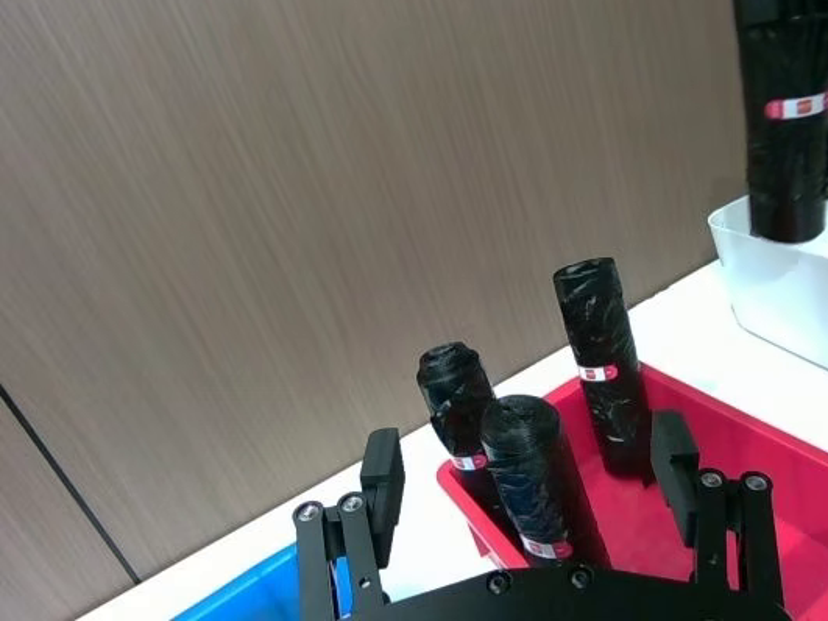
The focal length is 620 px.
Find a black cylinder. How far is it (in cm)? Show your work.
Location: (532, 464)
Edge pixels: (502, 501), (579, 473)
Apparent size = √((579 - 502)² + (501 - 473)²) = 82 px
Actual size ≈ 4.1 cm
Depth = focal length · actual size / apparent size = 620 · 4.1 / 82 = 31.0 cm
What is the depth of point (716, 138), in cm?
71.5
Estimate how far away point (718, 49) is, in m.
0.691
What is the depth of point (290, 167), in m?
0.511
